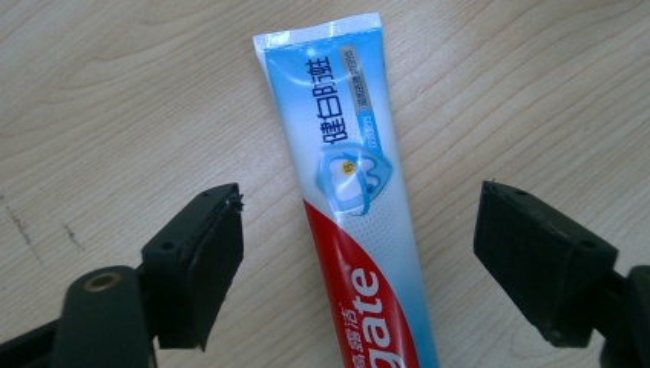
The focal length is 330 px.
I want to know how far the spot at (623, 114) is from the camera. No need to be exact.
approximately 0.15 meters
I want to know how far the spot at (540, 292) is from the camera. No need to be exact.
approximately 0.08 meters
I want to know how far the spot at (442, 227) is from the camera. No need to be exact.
approximately 0.16 meters
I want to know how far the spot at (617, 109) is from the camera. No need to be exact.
approximately 0.15 meters
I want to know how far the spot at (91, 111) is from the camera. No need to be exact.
approximately 0.17 meters
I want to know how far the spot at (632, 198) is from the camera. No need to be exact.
approximately 0.15 meters
